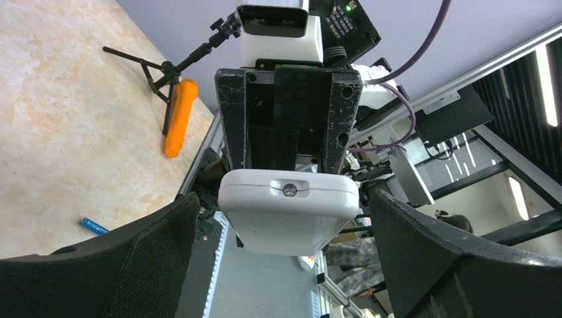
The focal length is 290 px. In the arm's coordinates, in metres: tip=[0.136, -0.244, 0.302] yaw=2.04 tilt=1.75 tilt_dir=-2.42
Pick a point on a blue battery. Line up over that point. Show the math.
Blue battery: pixel (87, 223)
Spot straight below the gripper: below the picture
Error right in the picture: about -0.018 m
Error up in the picture: about 0.131 m
Picture right, in the arm's axes = (cos(yaw), sin(yaw)) = (cos(2.04), sin(2.04)) = (-0.452, 0.892)
Picture up, in the arm's axes = (-sin(yaw), cos(yaw)) = (-0.892, -0.452)
Move = error right * picture right + error up * picture up = -0.018 * (-0.452, 0.892) + 0.131 * (-0.892, -0.452) = (-0.109, -0.075) m
Target = tip + move = (0.136, -0.244) + (-0.109, -0.075) = (0.027, -0.319) m
Distance to move = sqrt((-0.109)^2 + (-0.075)^2) = 0.132 m
Lined up before moving (within 0.02 m)? 0.132 >= 0.02, so no
